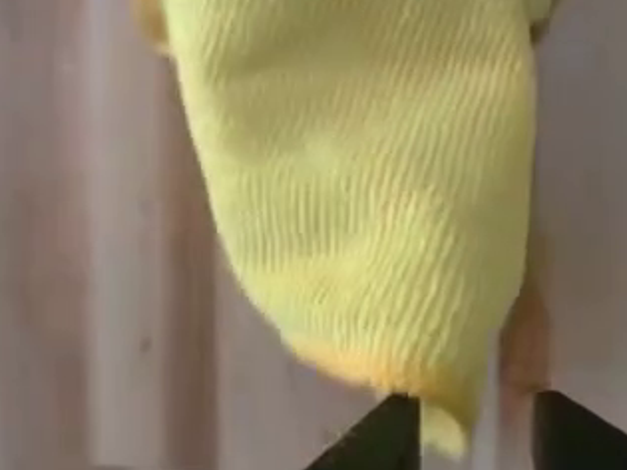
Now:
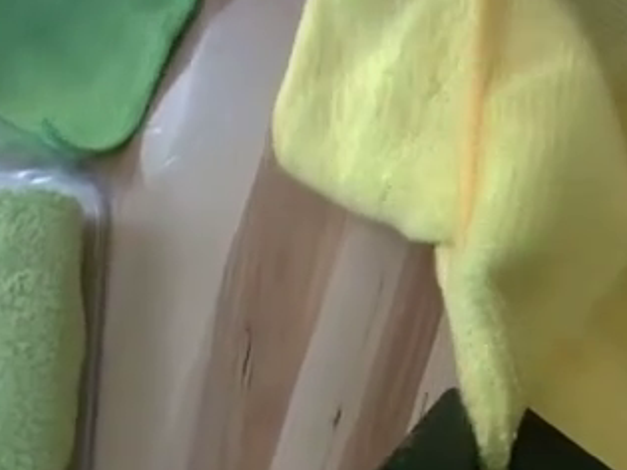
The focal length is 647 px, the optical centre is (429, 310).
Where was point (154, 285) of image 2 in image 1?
out of view
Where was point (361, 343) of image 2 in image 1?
[143, 261]
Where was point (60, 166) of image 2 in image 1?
out of view
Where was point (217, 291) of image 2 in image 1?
out of view
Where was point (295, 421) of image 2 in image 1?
[103, 362]
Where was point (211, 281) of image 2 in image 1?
out of view
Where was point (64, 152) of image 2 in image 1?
out of view
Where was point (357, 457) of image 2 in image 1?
[178, 376]
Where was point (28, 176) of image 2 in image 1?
out of view
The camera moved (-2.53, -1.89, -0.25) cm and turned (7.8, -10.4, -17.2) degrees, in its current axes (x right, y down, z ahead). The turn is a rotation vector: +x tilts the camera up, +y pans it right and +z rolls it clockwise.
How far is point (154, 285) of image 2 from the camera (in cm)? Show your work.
Match in image 1: out of view, so can't triangulate
Estimated depth ≈ 25.1 cm
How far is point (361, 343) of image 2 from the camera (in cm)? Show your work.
Match in image 1: (143, 261)
Lens distortion: small
Without the rotation = (143, 261) rotated by (-7.8, 10.4, 17.2) degrees = (287, 288)
Parallax in x = 287 - 361 = -74 px
Pixels from centre = 287 - 429 = -142 px
Depth = (focal length * move right - pixels from centre * move ahead) / parallax = (647 * (-2.53) - (-142) * (-0.25)) / (-74) = (-1636.91 - 35.5) / (-74) = -1672.41 / (-74) = 22.6 cm
